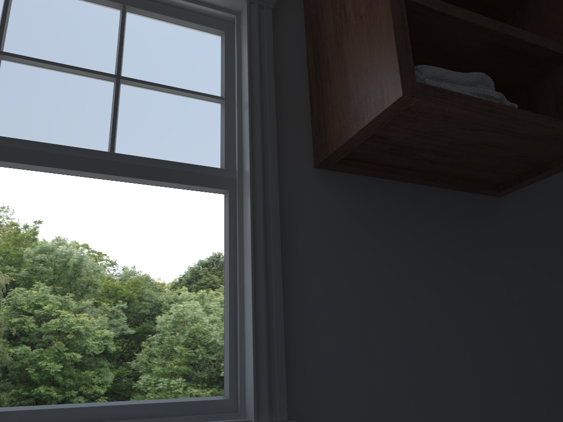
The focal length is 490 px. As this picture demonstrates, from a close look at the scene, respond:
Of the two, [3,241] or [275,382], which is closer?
[275,382]

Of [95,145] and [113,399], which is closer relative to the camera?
[95,145]

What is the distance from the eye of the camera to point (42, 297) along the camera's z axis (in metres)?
12.3

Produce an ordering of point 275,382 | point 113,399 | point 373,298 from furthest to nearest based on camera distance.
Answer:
point 113,399 → point 373,298 → point 275,382

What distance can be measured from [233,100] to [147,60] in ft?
6.73

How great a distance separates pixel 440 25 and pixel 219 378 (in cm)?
1257

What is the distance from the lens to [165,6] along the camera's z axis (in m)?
1.28

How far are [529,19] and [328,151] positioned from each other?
775 mm

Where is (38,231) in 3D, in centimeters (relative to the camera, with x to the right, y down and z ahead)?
(-642, 53, 1287)

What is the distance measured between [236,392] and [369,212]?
1.80ft

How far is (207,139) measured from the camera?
3.03 metres

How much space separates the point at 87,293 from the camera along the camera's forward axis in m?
12.7

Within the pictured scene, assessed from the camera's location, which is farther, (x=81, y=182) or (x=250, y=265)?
(x=81, y=182)

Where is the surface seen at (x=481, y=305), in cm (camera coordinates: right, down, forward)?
(54, 26, 132)

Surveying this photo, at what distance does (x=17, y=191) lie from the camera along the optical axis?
13008mm

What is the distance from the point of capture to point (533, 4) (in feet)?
4.62

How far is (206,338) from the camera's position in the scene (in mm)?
13010

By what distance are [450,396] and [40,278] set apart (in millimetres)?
13098

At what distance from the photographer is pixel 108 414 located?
0.90 metres

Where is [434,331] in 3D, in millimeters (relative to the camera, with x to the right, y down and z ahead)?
(383, 303, 1224)

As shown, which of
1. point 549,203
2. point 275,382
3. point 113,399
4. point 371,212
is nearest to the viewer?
point 275,382

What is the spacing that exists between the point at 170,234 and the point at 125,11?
43.3ft

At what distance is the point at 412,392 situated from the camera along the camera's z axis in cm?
114
